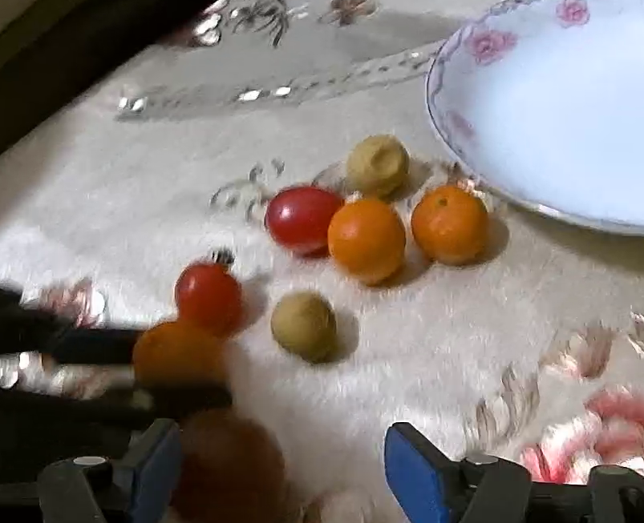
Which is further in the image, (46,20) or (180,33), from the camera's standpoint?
(180,33)

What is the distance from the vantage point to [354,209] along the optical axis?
0.760 ft

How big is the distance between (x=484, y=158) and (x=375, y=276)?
0.068 metres

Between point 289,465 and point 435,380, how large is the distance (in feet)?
0.198

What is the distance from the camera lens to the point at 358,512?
18.3cm

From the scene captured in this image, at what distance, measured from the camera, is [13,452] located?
0.125 meters

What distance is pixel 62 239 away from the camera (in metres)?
0.322

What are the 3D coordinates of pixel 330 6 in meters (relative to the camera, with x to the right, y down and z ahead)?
(0.008, -0.183, 0.400)

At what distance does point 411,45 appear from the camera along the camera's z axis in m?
0.344

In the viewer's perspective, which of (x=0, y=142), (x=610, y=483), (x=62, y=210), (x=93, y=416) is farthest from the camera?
(x=0, y=142)

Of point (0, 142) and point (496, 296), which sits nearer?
point (496, 296)

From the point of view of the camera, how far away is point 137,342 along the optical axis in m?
0.221

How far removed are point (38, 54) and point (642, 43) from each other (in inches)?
15.63

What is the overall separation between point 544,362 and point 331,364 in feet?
0.261

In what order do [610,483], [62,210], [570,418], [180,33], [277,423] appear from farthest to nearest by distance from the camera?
[180,33] → [62,210] → [277,423] → [570,418] → [610,483]

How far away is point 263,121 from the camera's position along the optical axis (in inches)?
13.28

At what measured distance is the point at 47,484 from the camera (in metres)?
0.080

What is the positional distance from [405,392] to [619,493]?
0.431 ft

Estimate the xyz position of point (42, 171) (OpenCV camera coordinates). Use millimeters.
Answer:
(-186, -62, 364)

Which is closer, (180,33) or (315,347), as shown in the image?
(315,347)

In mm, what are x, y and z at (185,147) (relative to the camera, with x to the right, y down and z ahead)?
(-80, -68, 343)

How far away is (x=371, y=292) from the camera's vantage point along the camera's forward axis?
241 millimetres

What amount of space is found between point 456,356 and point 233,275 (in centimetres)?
9.8
